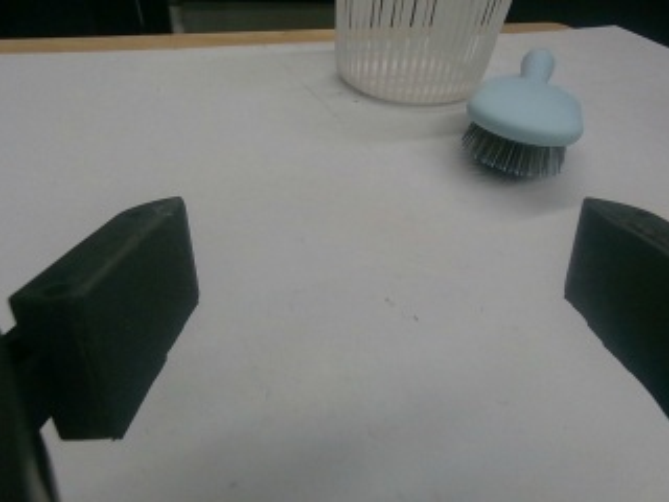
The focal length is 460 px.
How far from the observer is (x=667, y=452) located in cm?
15.6

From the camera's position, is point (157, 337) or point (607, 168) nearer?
point (157, 337)

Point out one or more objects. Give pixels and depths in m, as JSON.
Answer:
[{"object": "brush", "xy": [523, 111], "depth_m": 0.263}]

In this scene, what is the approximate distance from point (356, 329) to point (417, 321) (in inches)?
1.06

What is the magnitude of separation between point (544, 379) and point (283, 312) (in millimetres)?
109

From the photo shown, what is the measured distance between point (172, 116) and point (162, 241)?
9.78 inches

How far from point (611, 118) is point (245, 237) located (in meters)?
0.356

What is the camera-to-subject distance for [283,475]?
14.0 centimetres

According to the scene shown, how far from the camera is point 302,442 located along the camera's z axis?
0.487 feet

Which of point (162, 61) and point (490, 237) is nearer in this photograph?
point (490, 237)

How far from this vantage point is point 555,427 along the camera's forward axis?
6.29 inches

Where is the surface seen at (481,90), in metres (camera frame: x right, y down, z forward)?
(0.093, -0.101, 0.281)

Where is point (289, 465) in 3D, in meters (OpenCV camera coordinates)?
(-0.014, 0.067, 0.143)

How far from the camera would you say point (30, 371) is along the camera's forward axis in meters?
0.064

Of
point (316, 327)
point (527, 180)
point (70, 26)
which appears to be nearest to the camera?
point (316, 327)

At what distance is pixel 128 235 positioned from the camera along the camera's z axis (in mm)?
81

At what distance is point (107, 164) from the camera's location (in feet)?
0.844

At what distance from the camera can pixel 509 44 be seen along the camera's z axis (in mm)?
527
